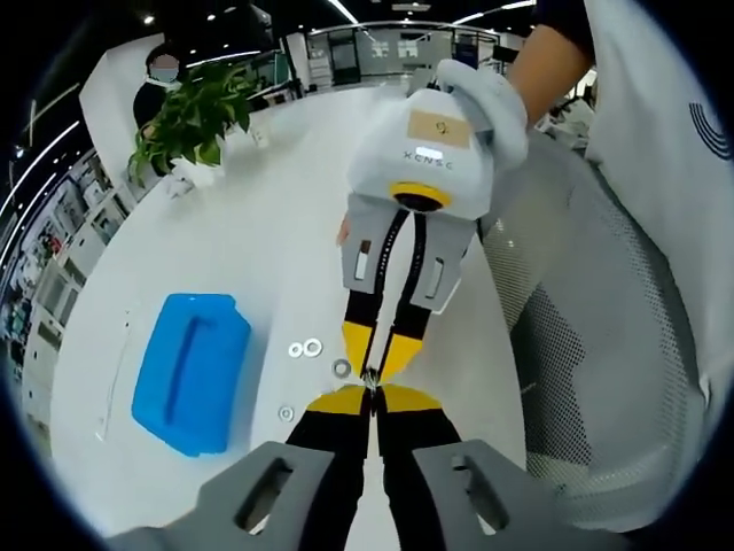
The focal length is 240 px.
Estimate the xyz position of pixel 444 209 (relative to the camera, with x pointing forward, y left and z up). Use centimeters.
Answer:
(10.9, -3.5, 3.2)

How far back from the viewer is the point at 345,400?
0.093 meters

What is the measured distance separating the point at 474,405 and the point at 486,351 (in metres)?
0.055

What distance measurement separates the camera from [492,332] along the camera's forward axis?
22.0 cm

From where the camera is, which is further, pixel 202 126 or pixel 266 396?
pixel 202 126

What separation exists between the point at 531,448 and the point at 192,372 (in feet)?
1.284

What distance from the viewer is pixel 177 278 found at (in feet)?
1.047

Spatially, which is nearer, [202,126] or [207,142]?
[202,126]

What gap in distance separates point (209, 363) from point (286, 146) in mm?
630

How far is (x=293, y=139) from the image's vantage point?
0.652 meters

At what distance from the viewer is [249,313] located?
0.264 meters

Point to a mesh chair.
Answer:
[595,379]

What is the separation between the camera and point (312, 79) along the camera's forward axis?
4.302m

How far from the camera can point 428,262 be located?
0.500 ft

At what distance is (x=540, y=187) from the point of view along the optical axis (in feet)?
0.745

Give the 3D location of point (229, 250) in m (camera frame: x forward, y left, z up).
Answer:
(0.341, 0.226, 0.041)

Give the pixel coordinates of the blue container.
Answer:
(189, 372)

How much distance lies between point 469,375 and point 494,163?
17.9 centimetres

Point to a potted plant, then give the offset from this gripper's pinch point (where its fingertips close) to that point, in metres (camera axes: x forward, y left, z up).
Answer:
(194, 114), offset (0.208, 0.382, 0.405)

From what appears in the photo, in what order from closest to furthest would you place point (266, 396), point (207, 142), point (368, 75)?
point (266, 396)
point (207, 142)
point (368, 75)
